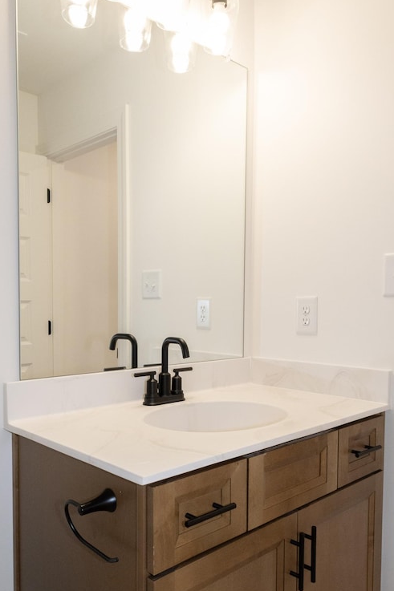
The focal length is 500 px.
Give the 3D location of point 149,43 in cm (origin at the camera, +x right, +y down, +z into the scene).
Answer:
(-14, -75, 155)

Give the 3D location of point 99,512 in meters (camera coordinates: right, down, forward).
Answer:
(-0.19, 0.42, 0.94)

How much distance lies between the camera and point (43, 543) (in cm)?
109

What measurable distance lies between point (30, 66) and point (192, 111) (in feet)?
1.97

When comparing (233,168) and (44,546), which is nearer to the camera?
(44,546)

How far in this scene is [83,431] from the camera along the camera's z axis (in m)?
1.08

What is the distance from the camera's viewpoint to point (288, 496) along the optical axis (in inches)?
43.7

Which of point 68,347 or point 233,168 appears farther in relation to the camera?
point 233,168

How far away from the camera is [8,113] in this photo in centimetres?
122

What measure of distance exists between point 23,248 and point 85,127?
394 millimetres

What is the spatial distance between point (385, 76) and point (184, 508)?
51.5 inches

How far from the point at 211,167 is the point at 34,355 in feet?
2.97

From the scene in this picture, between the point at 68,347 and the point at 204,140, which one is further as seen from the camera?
the point at 204,140

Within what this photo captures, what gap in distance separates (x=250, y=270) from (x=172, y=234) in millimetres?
368

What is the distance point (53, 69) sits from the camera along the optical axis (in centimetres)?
131

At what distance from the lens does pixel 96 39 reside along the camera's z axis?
142cm

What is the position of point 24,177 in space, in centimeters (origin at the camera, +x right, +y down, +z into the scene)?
(-42, -29, 124)

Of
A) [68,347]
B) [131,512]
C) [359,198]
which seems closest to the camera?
[131,512]

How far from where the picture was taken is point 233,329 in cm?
179

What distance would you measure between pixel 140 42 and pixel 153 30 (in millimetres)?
79

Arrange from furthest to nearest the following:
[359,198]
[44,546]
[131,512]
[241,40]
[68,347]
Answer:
[241,40] → [359,198] → [68,347] → [44,546] → [131,512]

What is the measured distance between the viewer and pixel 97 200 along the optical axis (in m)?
1.42

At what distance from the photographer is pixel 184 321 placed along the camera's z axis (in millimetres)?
1651
